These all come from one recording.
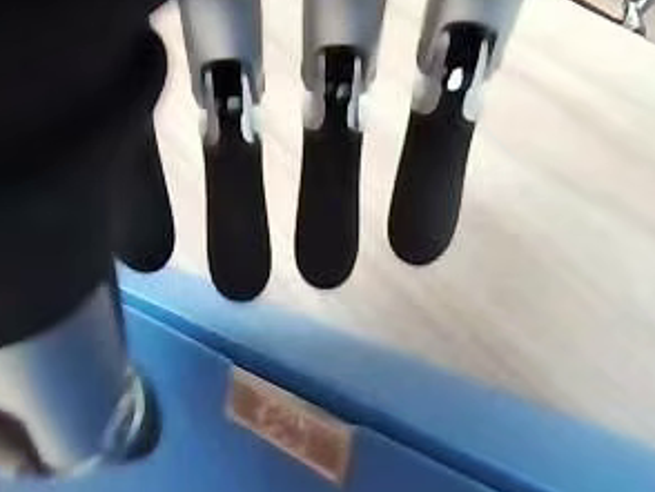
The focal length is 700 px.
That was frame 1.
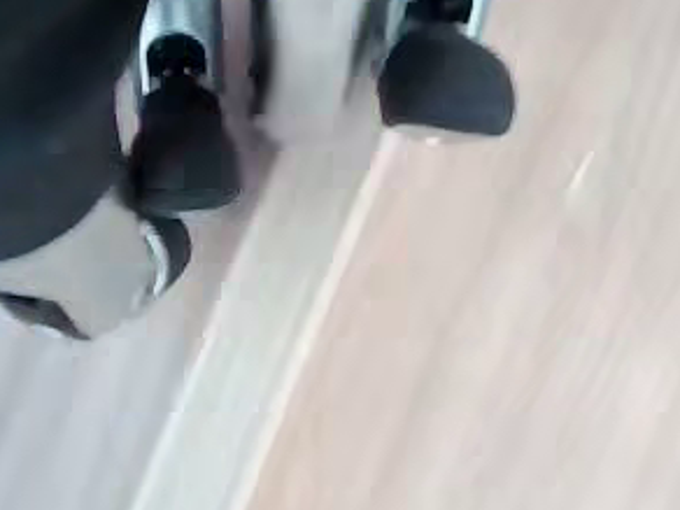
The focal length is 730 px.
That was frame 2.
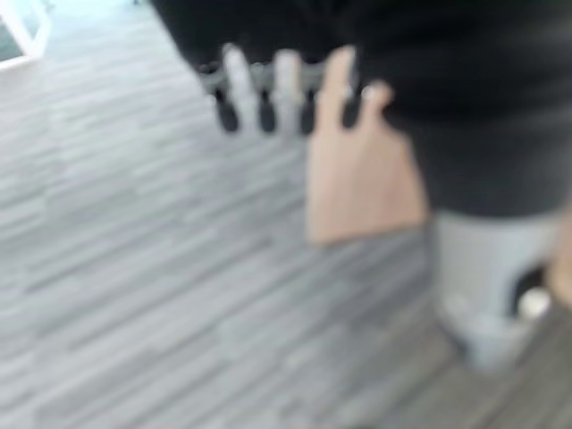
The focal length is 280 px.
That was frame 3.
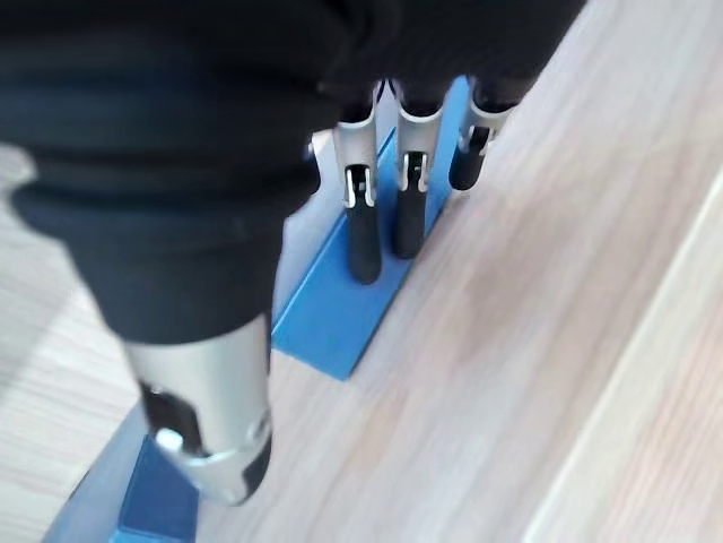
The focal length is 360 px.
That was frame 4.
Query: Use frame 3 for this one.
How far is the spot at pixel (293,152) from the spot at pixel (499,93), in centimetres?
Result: 75.4 centimeters
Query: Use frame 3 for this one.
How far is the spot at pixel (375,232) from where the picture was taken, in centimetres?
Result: 61.4 centimeters
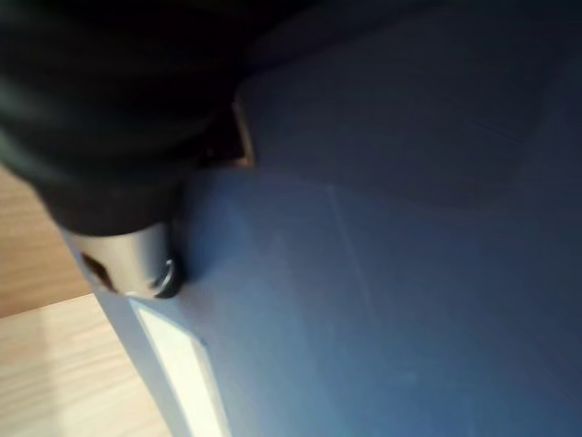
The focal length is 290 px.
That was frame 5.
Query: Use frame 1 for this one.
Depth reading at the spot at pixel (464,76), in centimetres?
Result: 13.3 centimeters
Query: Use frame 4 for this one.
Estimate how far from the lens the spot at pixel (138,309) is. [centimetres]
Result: 6.5 centimeters
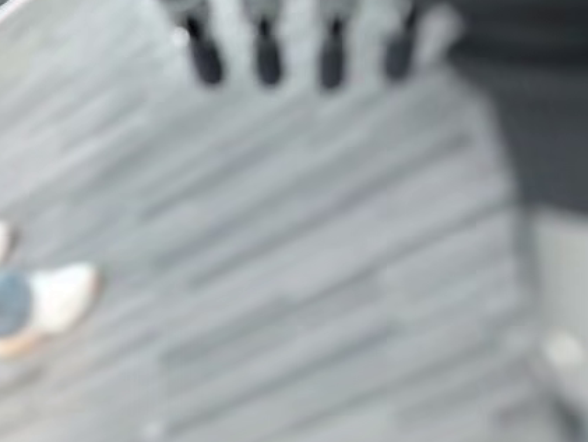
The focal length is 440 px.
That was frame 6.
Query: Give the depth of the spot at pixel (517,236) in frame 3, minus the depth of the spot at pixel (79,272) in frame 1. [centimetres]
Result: 5.0 centimeters
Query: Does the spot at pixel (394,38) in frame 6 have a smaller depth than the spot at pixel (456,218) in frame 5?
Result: No
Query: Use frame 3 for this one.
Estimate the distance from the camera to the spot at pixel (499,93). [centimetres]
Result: 6.4 centimeters
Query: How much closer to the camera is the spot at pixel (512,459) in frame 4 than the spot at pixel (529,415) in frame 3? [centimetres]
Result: 28.9 centimeters
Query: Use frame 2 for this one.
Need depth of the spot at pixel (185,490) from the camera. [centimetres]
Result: 14.6 centimeters
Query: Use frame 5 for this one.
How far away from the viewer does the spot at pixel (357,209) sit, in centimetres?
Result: 6.9 centimeters
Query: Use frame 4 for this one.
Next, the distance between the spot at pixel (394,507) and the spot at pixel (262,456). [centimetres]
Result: 7.0 centimeters
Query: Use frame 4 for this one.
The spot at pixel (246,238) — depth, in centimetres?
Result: 6.1 centimeters
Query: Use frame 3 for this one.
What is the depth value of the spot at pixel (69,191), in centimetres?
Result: 76.6 centimeters
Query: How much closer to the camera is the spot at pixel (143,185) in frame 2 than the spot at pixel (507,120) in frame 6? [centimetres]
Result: 2.8 centimeters
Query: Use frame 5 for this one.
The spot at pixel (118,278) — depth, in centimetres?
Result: 10.9 centimeters
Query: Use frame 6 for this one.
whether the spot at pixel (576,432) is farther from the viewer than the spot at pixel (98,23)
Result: No
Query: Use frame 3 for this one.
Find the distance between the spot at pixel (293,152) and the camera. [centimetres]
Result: 79.3 centimeters
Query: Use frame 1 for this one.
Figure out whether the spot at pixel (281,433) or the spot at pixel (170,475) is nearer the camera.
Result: The spot at pixel (281,433)
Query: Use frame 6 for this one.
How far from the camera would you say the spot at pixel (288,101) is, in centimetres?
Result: 75.9 centimeters
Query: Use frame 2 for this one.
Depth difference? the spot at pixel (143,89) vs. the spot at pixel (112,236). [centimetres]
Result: 2.1 centimeters
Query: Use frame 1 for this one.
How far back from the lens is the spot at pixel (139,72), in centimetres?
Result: 7.6 centimeters
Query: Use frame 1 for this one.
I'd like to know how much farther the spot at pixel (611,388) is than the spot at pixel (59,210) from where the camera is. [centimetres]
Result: 8.9 centimeters
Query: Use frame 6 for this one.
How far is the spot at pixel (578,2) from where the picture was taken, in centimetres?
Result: 9.7 centimeters
